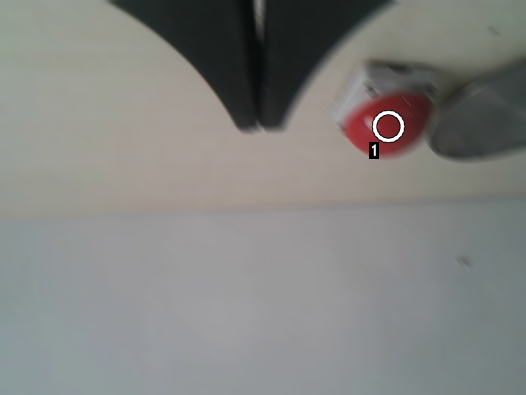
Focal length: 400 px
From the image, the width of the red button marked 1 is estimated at ten centimetres.
